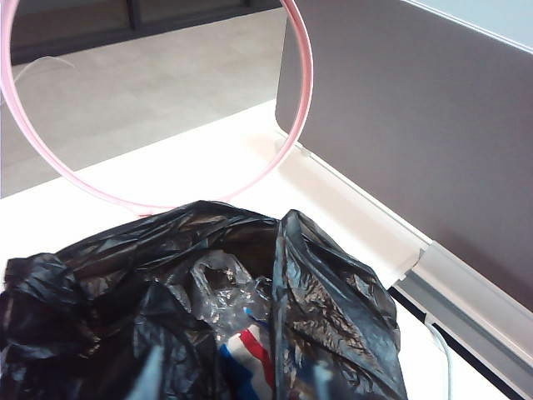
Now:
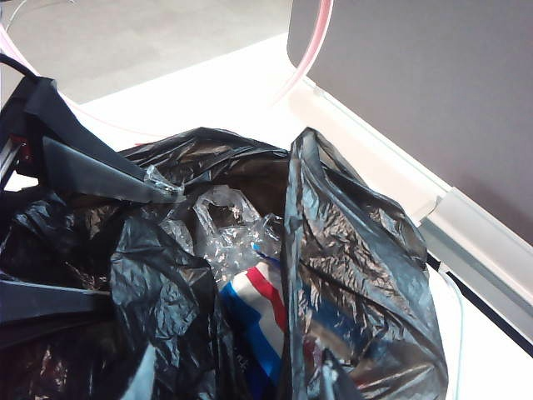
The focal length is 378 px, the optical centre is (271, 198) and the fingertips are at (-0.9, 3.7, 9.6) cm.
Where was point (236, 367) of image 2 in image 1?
out of view
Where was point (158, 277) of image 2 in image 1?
[170, 339]
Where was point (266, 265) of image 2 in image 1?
[257, 327]
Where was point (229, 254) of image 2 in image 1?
[223, 315]
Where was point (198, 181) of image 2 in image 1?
[196, 248]
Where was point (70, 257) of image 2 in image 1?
[74, 314]
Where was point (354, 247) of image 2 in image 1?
[330, 311]
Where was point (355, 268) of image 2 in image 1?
[332, 330]
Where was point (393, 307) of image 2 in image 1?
[363, 364]
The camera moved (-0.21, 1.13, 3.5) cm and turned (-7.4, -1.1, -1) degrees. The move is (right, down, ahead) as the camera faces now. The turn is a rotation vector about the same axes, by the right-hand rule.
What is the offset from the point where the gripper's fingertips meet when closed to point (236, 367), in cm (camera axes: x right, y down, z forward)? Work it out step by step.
Same point in image 1: out of view, so can't triangulate
Depth by eye ≈ 15.9 cm
Right of the camera = (x - centre x) · depth / focal length = (236 - 271) · 15.9 / 378 = -1.5 cm
Down from the camera = (y - centre y) · depth / focal length = (367 - 198) · 15.9 / 378 = 7.1 cm
Offset = (right, down, depth) - fingertips = (-1.5, 7.1, 15.9) - (-0.9, 3.7, 9.6) = (-0.6, 3.4, 6.3) cm
Would closing now pinch that exact spot? no
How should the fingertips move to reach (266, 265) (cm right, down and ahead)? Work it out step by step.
Same point in image 1: (257, 327)
Lens distortion: small
Corrected for the turn = (257, 327) rotated by (7.4, 1.1, 1) degrees = (263, 274)
Parallax in y = 274 - 265 = 9 px, too small to triangulate
Depth by eye ≈ 19.4 cm
Right of the camera = (x - centre x) · depth / focal length = (266 - 271) · 19.4 / 378 = -0.3 cm
Down from the camera = (y - centre y) · depth / focal length = (265 - 198) · 19.4 / 378 = 3.4 cm
Offset = (right, down, depth) - fingertips = (-0.3, 3.4, 19.4) - (-0.9, 3.7, 9.6) = (0.6, -0.3, 9.8) cm
Would closing now pinch that exact spot? no
